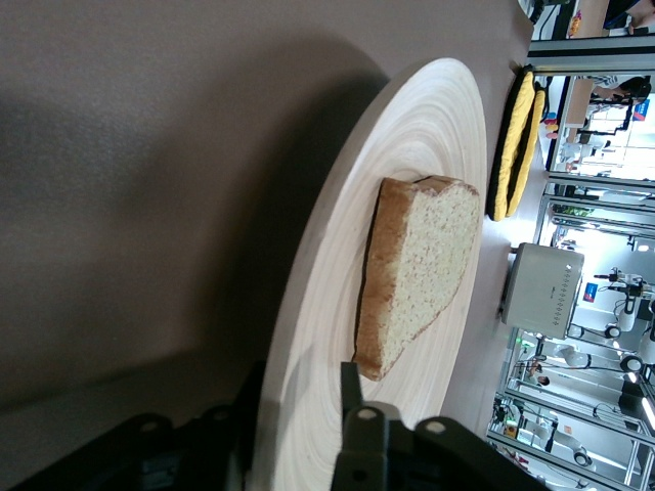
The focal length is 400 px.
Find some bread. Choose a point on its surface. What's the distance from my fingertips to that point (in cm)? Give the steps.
Where the fingertips would meet: at (305, 399), depth ≈ 16.4 cm
Bread: at (415, 270), depth ≈ 24.2 cm
Ahead = object depth − fingertip depth = 24.2 − 16.4 = 7.8 cm
Right of the fingertips ≈ 6.2 cm
Down from the fingertips ≈ -5.0 cm
Total distance = √(ahead² + right² + down²) = √(7.8² + 6.2² + (-5.0)²) = 11.1 cm
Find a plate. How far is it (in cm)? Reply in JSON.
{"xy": [419, 154], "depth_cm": 23.1}
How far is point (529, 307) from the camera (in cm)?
111.6
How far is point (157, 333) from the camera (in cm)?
13.6
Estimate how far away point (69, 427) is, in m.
0.115
